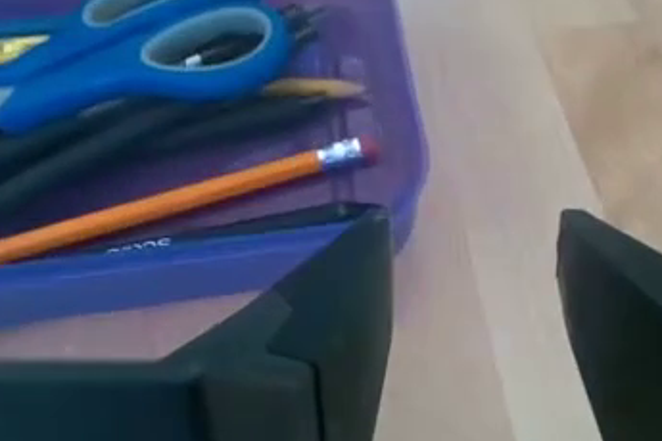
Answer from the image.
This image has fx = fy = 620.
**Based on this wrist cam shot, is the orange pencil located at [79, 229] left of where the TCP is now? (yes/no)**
Yes

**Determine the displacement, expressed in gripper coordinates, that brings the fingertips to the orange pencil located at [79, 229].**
Left 11.1 cm, down 3.2 cm, forward 6.7 cm

